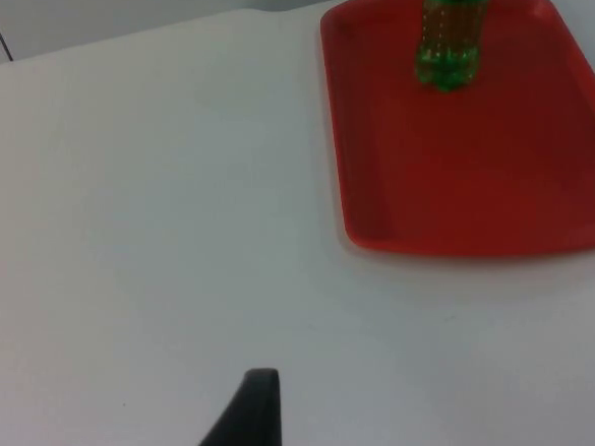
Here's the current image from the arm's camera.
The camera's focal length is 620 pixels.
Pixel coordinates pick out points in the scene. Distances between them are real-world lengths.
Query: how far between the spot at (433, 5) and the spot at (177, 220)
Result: 29.6 cm
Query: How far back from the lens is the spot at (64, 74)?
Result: 67.8 cm
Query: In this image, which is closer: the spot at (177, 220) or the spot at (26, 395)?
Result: The spot at (26, 395)
